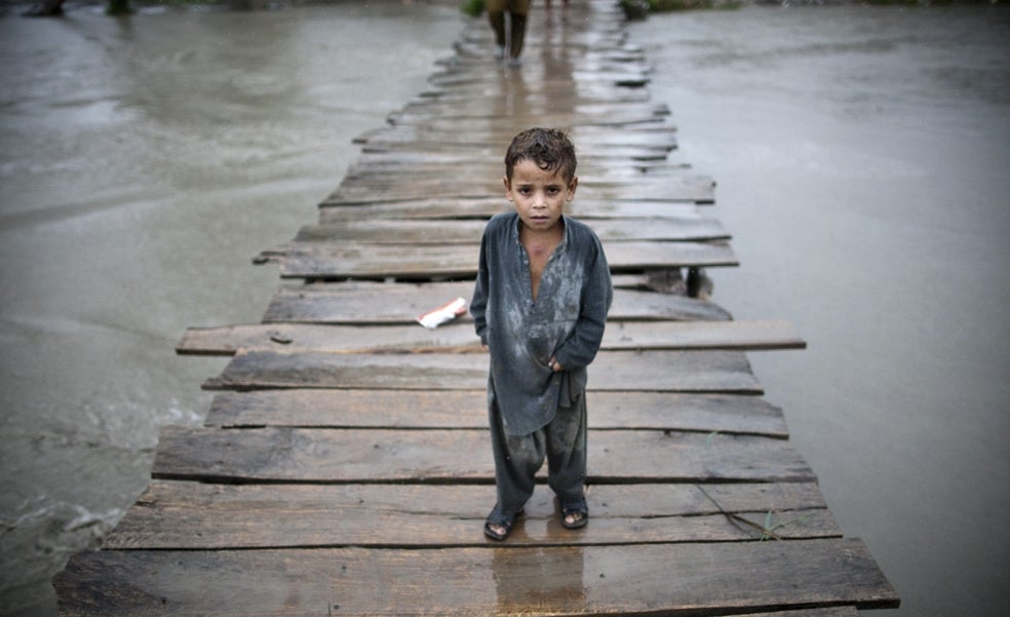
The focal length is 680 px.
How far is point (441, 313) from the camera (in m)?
2.96
